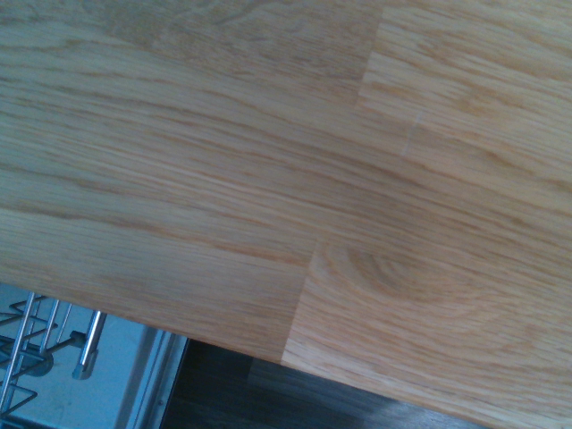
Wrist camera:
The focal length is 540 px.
camera range to the spot at pixel (x=284, y=206) (cm) = 20.4
the spot at pixel (x=202, y=122) depth from viewpoint (cm) = 20.5
the spot at pixel (x=541, y=53) camera depth (cm) = 20.6
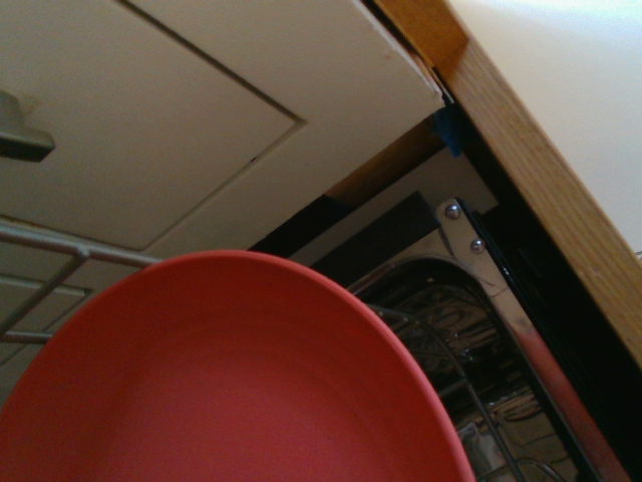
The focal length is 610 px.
camera range to the spot at pixel (x=617, y=318) (cm) = 28.8
the spot at pixel (x=49, y=126) depth from viewpoint (cm) = 25.3
the spot at pixel (x=91, y=216) camera depth (cm) = 31.1
